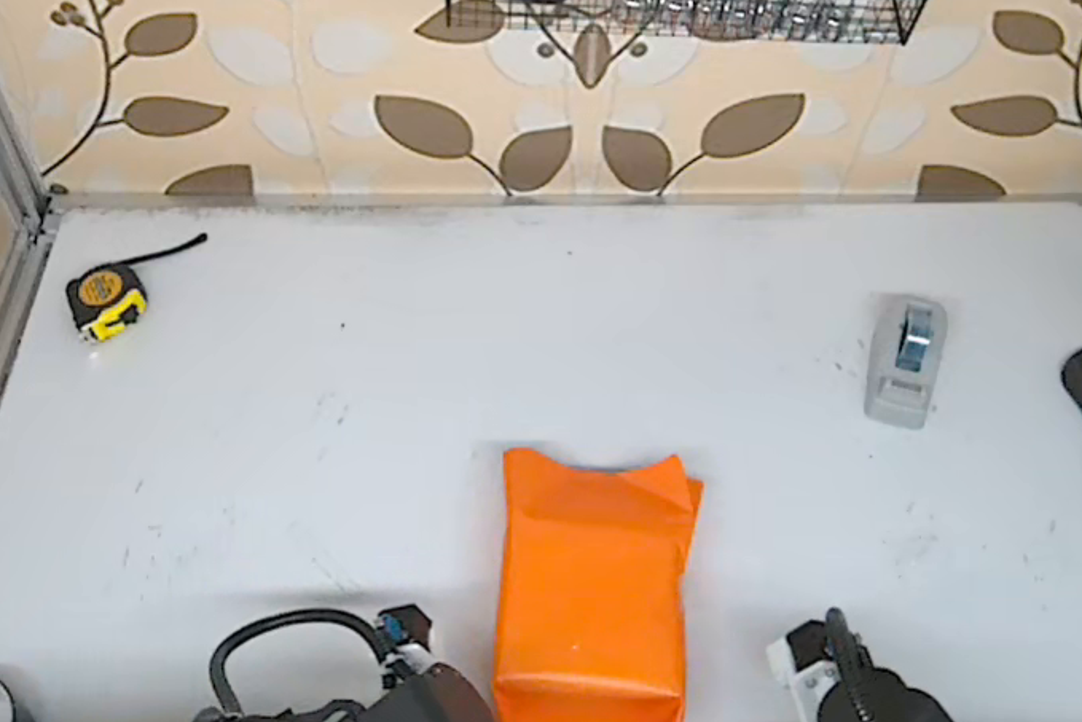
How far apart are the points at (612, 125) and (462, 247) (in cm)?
19.7
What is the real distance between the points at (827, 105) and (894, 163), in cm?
11.5
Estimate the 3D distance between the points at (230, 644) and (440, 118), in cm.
59.2
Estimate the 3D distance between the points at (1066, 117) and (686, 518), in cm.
60.9
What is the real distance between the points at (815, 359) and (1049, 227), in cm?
32.2
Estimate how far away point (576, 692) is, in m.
0.850
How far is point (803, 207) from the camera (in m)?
1.236
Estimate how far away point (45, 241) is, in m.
1.219
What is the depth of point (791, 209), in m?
1.229
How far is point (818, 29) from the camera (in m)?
0.910
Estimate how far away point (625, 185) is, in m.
1.259
